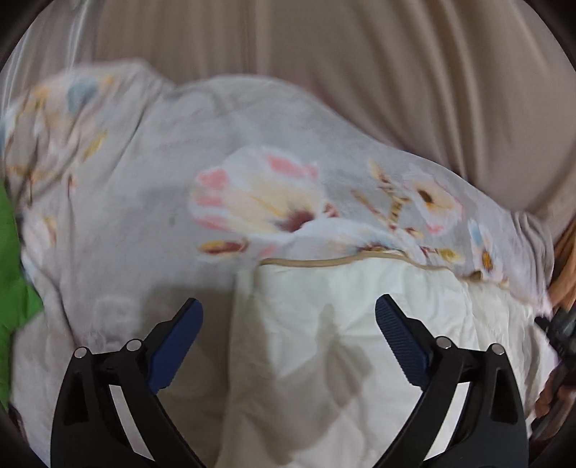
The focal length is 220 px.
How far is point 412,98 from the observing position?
33.6 centimetres

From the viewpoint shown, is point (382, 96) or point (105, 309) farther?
point (382, 96)

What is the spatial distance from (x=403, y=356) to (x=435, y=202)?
1.234 ft

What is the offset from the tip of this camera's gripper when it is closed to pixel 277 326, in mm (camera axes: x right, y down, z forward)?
(-6, 27, 9)

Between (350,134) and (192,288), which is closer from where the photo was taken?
(192,288)

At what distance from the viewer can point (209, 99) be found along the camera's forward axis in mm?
329

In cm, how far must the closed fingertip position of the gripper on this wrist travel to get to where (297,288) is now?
2.7

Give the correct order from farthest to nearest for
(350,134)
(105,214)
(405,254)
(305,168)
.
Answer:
(350,134), (305,168), (405,254), (105,214)

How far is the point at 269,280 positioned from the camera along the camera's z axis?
15.5 centimetres

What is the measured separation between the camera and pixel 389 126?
41.3cm

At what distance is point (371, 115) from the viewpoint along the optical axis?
40.3cm

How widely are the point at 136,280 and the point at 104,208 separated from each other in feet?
0.401

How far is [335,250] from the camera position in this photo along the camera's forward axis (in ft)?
0.872

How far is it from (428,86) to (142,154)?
1.733 feet

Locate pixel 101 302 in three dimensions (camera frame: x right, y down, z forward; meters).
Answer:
(-0.179, 0.065, 0.151)

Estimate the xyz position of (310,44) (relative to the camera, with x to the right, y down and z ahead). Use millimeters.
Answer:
(43, -357, 303)

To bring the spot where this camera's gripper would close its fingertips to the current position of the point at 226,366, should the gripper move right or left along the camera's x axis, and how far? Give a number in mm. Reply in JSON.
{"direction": "left", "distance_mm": 50}

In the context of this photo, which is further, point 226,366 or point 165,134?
point 165,134

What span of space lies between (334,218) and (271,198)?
88 millimetres

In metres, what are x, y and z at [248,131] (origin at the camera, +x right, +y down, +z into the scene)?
(-0.062, -0.164, 0.324)

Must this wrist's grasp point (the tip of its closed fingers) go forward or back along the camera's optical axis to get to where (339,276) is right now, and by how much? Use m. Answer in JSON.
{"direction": "forward", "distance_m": 0.036}

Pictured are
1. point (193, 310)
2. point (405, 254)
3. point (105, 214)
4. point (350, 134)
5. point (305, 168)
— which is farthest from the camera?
point (350, 134)

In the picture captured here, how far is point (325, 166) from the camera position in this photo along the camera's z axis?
1.158 ft

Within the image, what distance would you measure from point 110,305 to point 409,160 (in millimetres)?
578

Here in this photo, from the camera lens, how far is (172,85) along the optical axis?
37.2 cm

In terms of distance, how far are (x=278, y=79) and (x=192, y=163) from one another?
0.269 m

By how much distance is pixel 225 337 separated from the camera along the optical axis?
0.563 feet
